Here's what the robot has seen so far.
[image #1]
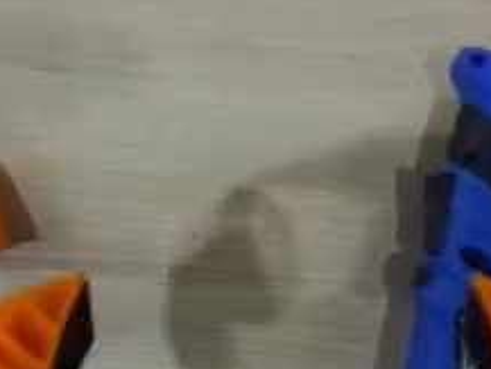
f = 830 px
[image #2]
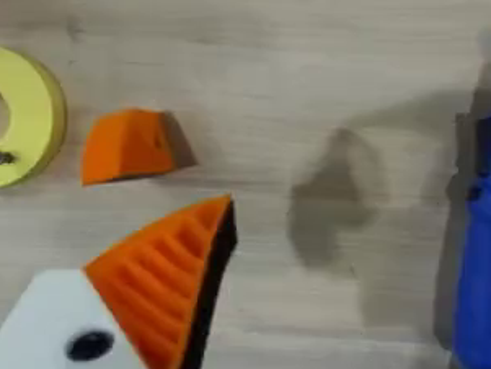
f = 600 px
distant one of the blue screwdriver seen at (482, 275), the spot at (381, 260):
spot at (381, 260)
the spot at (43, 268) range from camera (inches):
16
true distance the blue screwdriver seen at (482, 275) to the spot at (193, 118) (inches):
8
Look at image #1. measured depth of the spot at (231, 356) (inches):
15
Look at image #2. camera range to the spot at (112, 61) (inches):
16
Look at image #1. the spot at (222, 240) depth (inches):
15
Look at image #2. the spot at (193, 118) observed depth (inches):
15
